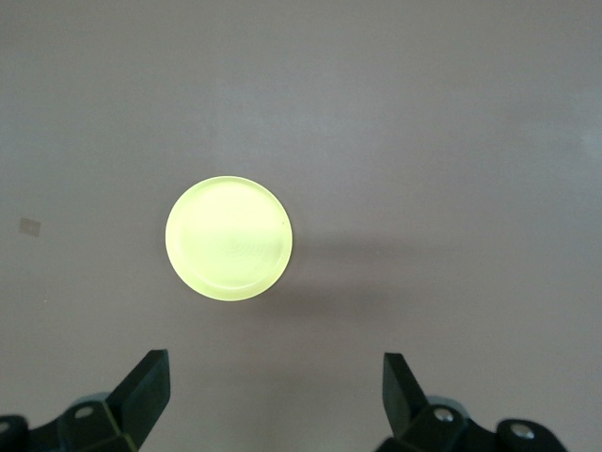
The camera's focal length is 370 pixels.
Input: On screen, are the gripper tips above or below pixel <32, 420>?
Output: above
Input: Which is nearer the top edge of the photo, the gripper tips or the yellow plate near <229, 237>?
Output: the yellow plate near <229, 237>
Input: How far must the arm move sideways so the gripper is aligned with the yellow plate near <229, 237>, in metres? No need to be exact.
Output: left by 0.10
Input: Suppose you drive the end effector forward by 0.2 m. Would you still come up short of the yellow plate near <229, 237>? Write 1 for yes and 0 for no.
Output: 1
